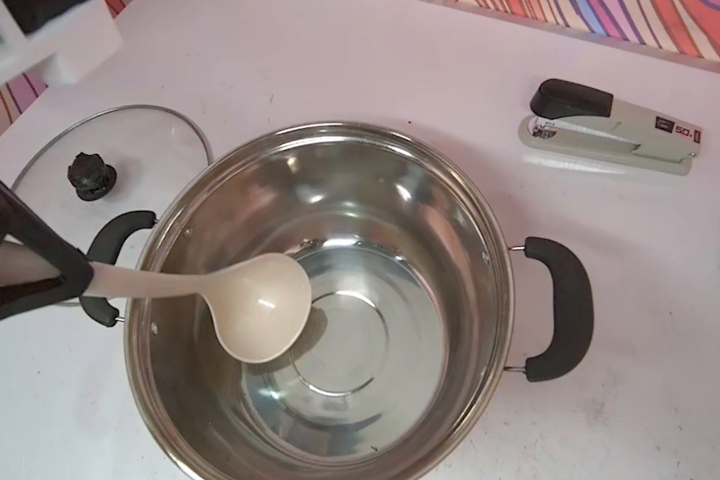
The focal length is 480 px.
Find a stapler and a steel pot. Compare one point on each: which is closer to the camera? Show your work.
Stapler: pixel (583, 124), depth ≈ 44.9 cm
Steel pot: pixel (306, 433), depth ≈ 39.4 cm
Comparison: 39.4 < 44.9
Closer: steel pot
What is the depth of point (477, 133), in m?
0.512
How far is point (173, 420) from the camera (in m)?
0.313
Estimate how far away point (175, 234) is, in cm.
38.3
